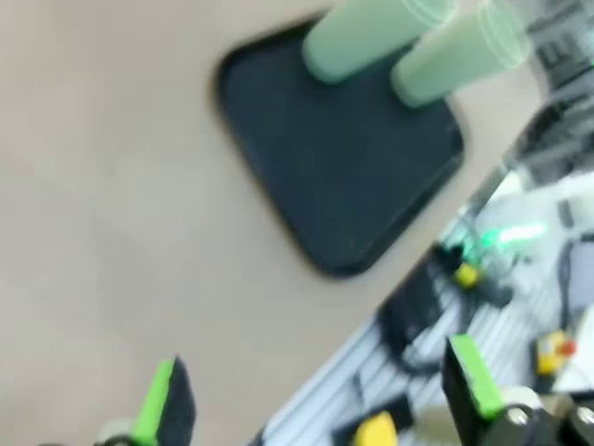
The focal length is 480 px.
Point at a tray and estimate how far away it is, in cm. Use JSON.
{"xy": [348, 151], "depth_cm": 51.9}
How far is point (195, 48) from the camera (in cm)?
44.2
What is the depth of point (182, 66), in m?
0.430
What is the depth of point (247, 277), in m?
0.419
